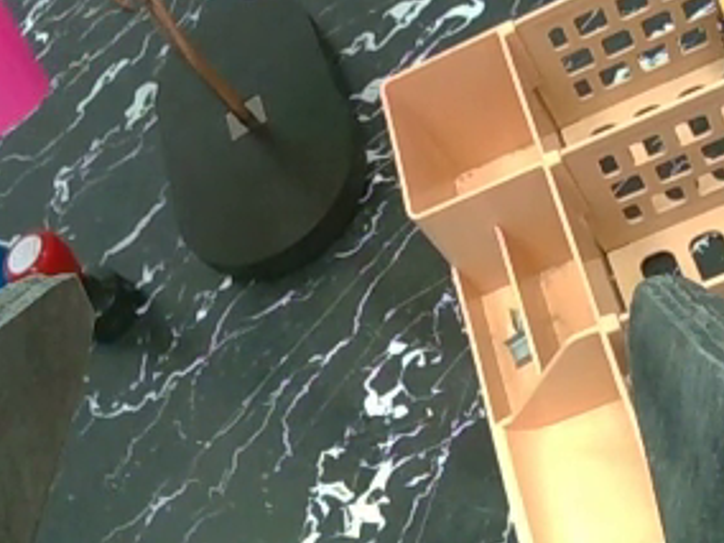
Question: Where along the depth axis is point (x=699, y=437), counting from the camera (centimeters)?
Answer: 11.8 cm

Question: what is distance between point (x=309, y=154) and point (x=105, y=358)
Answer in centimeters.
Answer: 17.0 cm

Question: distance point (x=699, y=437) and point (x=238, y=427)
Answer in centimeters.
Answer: 43.2 cm

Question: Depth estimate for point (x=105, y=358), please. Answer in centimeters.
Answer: 60.1 cm

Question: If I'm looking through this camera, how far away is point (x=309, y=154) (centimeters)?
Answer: 57.3 cm

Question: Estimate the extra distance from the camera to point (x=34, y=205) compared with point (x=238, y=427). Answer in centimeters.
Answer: 16.9 cm

